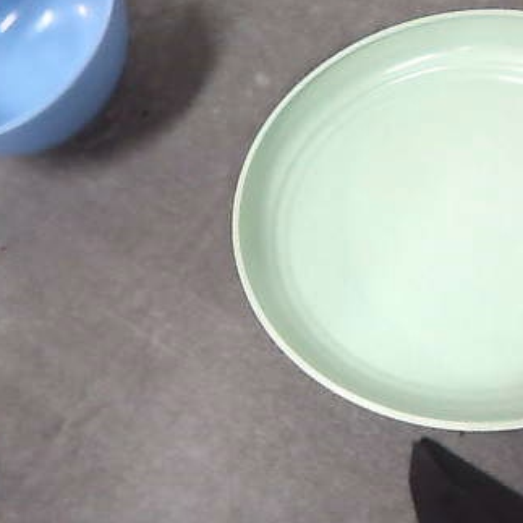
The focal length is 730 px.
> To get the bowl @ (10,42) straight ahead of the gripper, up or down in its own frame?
Up
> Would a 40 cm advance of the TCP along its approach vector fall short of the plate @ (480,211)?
No
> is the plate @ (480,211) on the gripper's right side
Yes
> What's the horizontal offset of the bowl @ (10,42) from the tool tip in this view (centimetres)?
Left: 11 cm
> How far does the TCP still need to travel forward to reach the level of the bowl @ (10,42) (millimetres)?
About 358 mm
